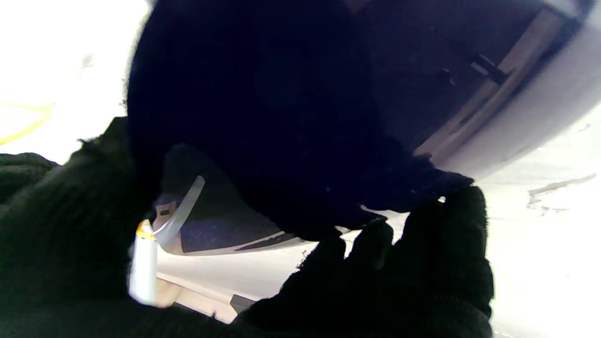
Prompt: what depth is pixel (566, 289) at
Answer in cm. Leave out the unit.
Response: 19.5

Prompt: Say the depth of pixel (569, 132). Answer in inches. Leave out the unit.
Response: 4.1

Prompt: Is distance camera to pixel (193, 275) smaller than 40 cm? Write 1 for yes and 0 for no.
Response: 0

